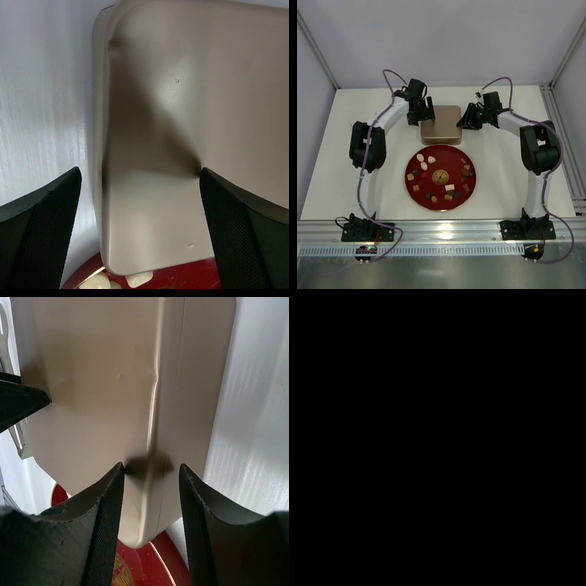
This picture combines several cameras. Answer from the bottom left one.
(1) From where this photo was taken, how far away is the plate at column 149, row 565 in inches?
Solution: Estimated at 10.6 inches.
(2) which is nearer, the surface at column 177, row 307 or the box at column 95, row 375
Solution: Looks like the surface at column 177, row 307.
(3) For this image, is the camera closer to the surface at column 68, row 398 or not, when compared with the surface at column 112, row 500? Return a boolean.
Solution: False
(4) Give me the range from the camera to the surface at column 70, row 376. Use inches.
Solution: It's 6.6 inches away.
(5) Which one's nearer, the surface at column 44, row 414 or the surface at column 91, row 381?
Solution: The surface at column 91, row 381, it seems.
